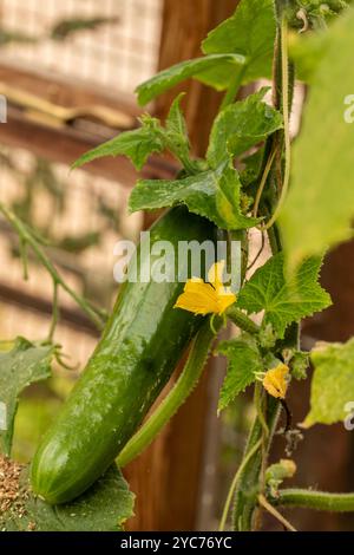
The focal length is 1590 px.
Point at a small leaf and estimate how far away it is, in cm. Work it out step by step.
Pixel: (196, 196)
Endpoints: (132, 190), (256, 220)
Size in the image = √((256 - 132)² + (220 - 190)²) = 128 px
True size ≈ 7.8 cm
Depth = focal length · true size / size in the image = 1590 · 7.8 / 128 = 96.9 cm
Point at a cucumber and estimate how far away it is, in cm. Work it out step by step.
Pixel: (120, 373)
Endpoints: (52, 503), (201, 217)
Size in the image = √((201 - 52)² + (503 - 217)²) = 322 px
True size ≈ 20.4 cm
Depth = focal length · true size / size in the image = 1590 · 20.4 / 322 = 100.7 cm
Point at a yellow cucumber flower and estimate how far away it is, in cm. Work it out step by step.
Pixel: (207, 293)
Endpoints: (175, 307), (223, 285)
Size in the image = √((223 - 175)² + (307 - 285)²) = 53 px
True size ≈ 3.2 cm
Depth = focal length · true size / size in the image = 1590 · 3.2 / 53 = 96.0 cm
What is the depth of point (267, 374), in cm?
96.7
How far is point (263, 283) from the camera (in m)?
0.98
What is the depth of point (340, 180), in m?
0.62
